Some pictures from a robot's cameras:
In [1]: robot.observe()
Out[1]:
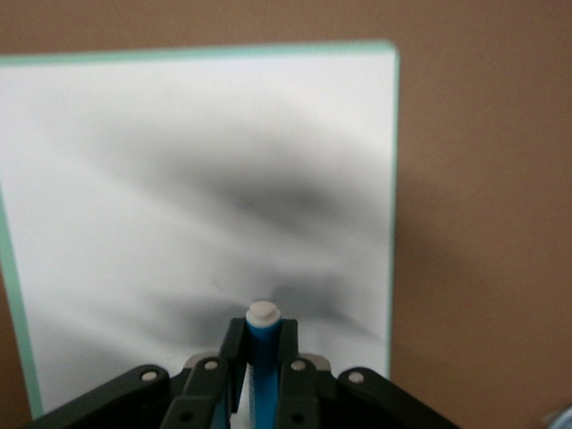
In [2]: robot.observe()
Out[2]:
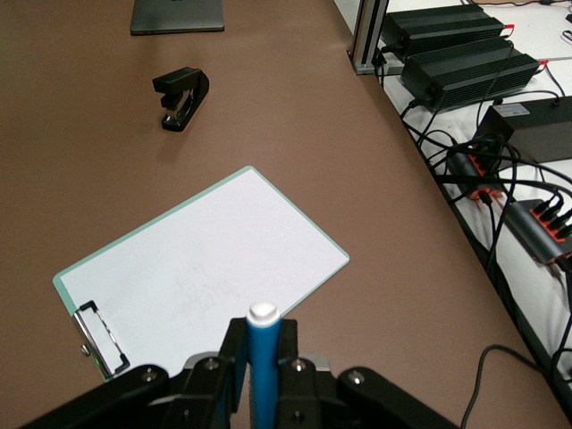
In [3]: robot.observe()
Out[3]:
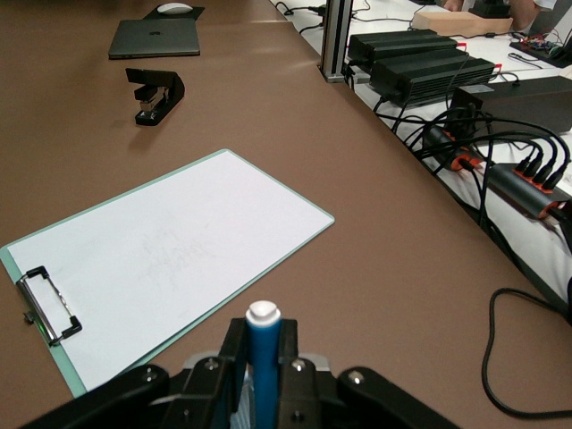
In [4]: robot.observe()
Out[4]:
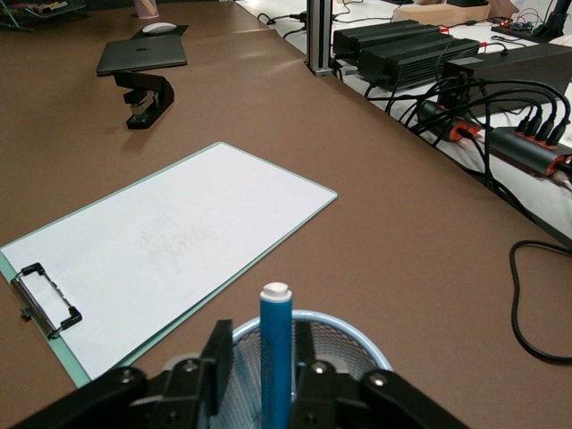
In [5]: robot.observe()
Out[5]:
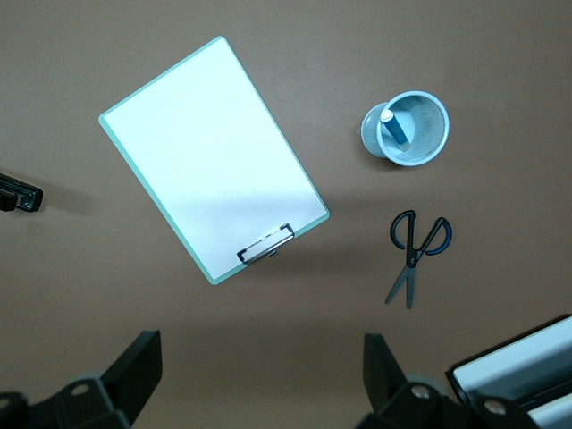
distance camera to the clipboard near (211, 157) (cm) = 52.0
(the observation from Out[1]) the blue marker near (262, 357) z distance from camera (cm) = 15.0
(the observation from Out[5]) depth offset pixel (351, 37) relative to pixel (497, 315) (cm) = -8.3
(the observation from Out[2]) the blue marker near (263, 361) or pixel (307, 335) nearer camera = blue marker near (263, 361)
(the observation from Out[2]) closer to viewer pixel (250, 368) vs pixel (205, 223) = pixel (250, 368)
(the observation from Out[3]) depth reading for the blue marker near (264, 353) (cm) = 15.0
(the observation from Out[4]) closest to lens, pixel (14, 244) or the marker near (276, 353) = marker near (276, 353)
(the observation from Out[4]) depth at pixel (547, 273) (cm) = 31.1
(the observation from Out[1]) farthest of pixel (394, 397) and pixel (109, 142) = pixel (109, 142)
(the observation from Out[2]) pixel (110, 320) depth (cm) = 39.4
